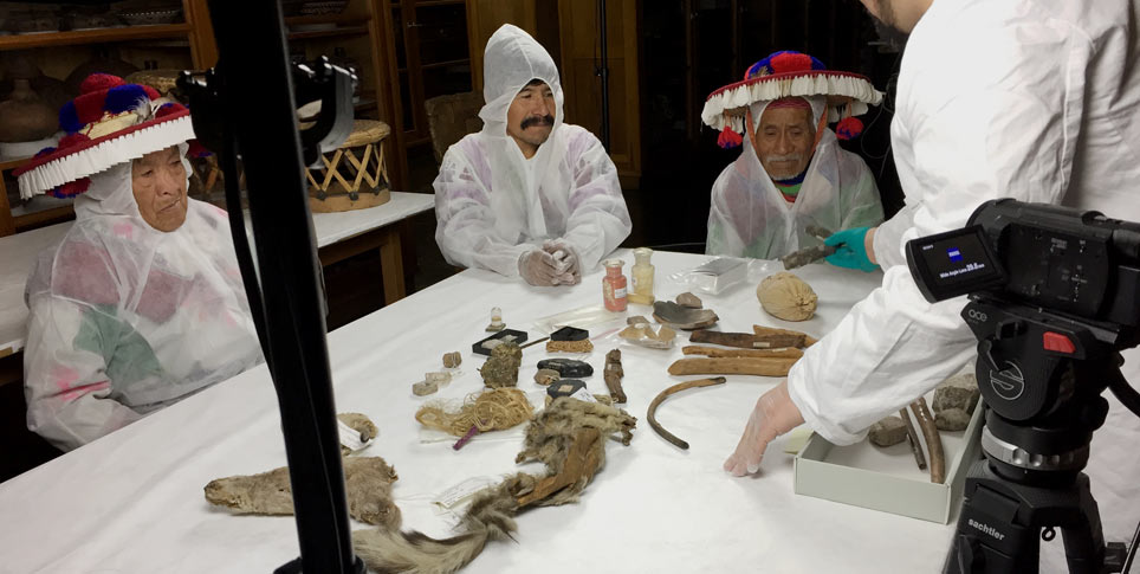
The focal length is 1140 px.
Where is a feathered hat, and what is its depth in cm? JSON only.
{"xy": [105, 135], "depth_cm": 250.5}
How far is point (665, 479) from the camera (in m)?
1.821
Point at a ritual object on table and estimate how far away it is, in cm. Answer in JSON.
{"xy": [280, 492], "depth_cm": 182.3}
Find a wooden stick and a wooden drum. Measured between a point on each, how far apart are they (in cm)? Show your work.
Wooden stick: pixel (733, 366), depth ≈ 216.4 cm
Wooden drum: pixel (352, 172), depth ≈ 367.9 cm
Gap in the image plane ≈ 113.9 cm
Depth gap = 367.9 - 216.4 = 151.5 cm
Total distance = sqrt(gap in the image plane^2 + depth gap^2) = sqrt(113.9^2 + 151.5^2) = 189.5 cm
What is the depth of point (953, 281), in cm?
121.2
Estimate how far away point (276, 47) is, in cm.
97.1
